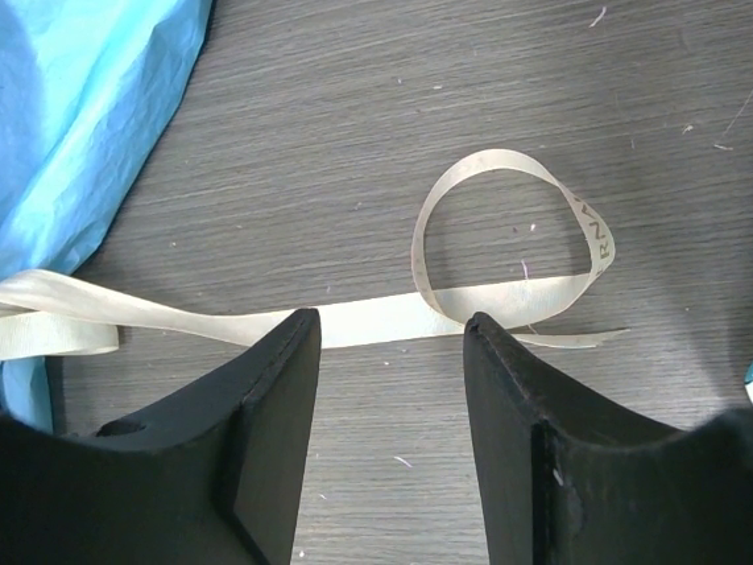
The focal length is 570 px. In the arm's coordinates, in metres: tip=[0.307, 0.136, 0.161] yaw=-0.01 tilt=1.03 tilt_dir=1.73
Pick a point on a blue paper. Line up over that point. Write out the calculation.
Blue paper: at (27, 33)
Going straight down, the gripper lands at: (470, 328)
Offset right in the picture ~ -0.230 m
Offset up in the picture ~ 0.159 m
Picture right, in the arm's axes = (cos(yaw), sin(yaw)) = (cos(-0.01), sin(-0.01)) = (1.000, -0.010)
Picture up, in the arm's axes = (-sin(yaw), cos(yaw)) = (0.010, 1.000)
Move = offset right * picture right + offset up * picture up = -0.230 * (1.000, -0.010) + 0.159 * (0.010, 1.000) = (-0.228, 0.161) m
Goal = tip + move = (0.307, 0.136) + (-0.228, 0.161) = (0.079, 0.297) m
Distance to move = sqrt((-0.228)**2 + 0.161**2) = 0.279 m
Already lined up (within 0.02 m)? 0.279 >= 0.02, so no
